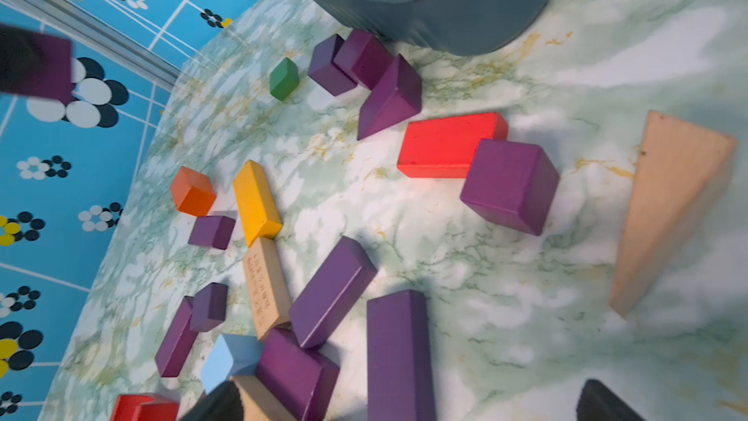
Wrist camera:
### Tell me how far into the scene the purple brick at (344, 275) sits, measured from the camera. (Unit: millimetres)
The depth is 201 mm.

### What's the overall length of the purple brick at (344, 275), in millimetres?
Looks like 63 mm.

### Judging by the image, how wide do you think the purple brick at (344, 275) is, in millimetres?
30 mm wide.

### What's the camera's distance to the long purple bar at (178, 341), in millimetres?
Approximately 291 mm.

### I want the one farther from the camera, the red block at (441, 142) or the purple cube at (513, 177).
The more distant is the red block.

